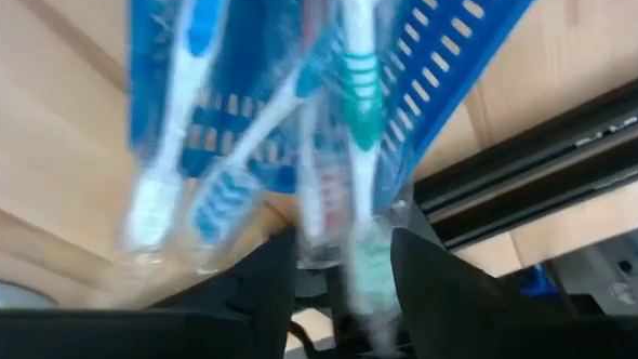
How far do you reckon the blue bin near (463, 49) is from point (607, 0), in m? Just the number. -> 0.102
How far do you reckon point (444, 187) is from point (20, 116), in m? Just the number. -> 0.248
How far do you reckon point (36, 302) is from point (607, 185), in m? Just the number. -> 0.453
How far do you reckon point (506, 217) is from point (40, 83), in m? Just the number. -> 0.299
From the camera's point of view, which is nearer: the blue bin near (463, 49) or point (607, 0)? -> blue bin near (463, 49)
